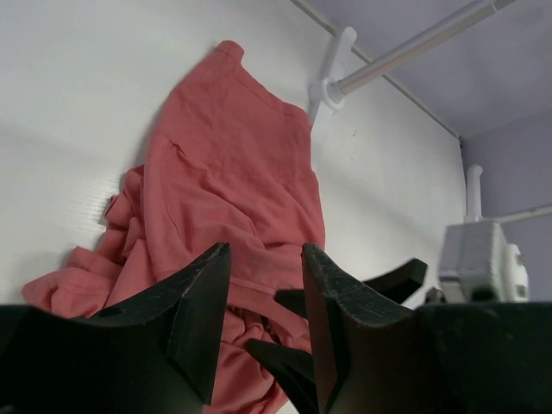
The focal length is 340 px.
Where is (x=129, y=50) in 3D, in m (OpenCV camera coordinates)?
(-0.157, -0.170, 0.352)

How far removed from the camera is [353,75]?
50.2 cm

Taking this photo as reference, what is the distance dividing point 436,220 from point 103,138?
0.654 metres

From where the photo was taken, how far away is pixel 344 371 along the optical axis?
0.062 meters

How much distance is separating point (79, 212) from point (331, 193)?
1.112ft

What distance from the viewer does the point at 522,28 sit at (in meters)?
0.631

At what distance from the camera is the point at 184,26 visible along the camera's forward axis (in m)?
0.405

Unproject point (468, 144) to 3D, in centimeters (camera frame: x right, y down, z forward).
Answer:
(54.7, -19.4, 96.2)

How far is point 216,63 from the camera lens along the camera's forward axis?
41.1 cm

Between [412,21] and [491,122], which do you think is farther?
[491,122]

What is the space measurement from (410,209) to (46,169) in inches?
23.40

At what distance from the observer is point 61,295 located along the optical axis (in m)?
0.237

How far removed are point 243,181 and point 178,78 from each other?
140 mm

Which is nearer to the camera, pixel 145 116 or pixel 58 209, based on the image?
pixel 58 209

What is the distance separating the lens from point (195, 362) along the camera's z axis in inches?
3.41

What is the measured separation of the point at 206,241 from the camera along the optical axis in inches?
12.07

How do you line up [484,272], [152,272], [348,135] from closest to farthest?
1. [484,272]
2. [152,272]
3. [348,135]
